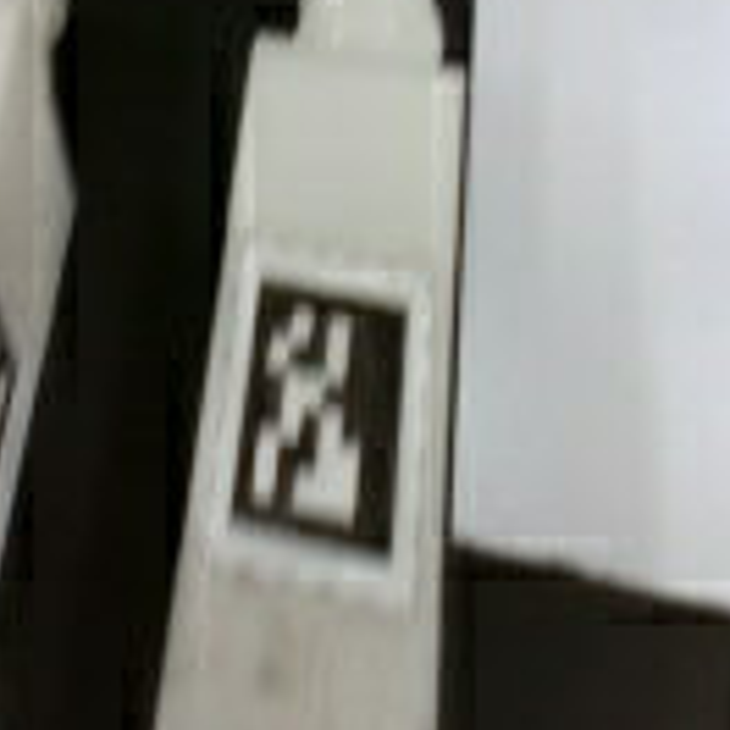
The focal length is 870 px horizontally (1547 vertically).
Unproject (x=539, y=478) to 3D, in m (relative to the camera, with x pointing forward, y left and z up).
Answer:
(0.142, -0.027, -0.010)

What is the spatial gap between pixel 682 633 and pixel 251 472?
0.226ft

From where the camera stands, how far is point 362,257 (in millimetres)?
118

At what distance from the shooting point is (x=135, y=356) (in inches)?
5.73

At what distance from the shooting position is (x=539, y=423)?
14.4cm

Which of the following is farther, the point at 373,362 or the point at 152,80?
the point at 152,80

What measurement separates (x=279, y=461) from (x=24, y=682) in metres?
0.05

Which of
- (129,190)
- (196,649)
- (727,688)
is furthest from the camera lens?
(129,190)

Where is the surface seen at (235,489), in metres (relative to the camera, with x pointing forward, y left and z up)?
(0.107, 0.016, -0.009)

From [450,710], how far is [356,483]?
3.4 centimetres

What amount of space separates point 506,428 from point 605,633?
0.02m

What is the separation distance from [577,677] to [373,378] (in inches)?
1.74

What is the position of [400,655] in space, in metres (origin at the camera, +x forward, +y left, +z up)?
(0.102, -0.004, -0.019)

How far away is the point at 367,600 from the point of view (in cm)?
10.4

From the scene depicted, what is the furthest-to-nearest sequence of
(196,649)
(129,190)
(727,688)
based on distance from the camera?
(129,190)
(727,688)
(196,649)

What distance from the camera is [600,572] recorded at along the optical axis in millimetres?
138

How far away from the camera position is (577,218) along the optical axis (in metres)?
0.15

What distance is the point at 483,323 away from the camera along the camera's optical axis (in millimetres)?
149

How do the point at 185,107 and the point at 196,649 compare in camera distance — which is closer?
the point at 196,649

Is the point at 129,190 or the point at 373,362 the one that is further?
the point at 129,190

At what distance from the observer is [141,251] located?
0.15 m

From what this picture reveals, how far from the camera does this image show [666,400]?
146 millimetres

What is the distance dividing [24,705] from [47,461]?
2.2cm
